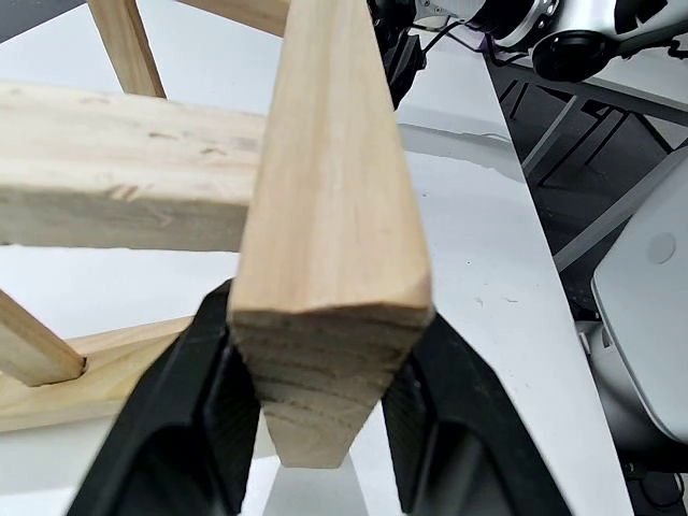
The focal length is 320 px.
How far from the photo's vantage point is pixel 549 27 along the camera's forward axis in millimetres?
310

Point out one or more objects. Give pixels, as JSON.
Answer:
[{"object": "white table", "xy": [473, 226]}]

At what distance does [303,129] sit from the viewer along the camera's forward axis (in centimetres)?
6.8

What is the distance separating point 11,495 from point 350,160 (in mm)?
227

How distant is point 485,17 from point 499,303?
27.3 centimetres

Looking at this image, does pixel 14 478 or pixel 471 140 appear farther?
pixel 471 140

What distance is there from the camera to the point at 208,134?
7.5 centimetres

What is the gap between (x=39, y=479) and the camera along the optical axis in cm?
15.8

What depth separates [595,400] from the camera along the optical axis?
0.241m

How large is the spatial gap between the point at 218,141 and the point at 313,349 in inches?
2.04

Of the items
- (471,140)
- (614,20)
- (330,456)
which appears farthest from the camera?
(471,140)

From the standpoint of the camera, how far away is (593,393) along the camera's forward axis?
9.61 inches

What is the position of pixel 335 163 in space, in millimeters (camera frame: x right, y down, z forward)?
(-1, -21, 64)

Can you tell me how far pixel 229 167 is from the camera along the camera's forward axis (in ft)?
0.229

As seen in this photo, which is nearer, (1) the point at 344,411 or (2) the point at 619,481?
(1) the point at 344,411

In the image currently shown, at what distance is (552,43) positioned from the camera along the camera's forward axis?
0.310m

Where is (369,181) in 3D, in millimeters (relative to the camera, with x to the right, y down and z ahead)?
(5, -17, 62)

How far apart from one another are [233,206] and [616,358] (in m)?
0.348
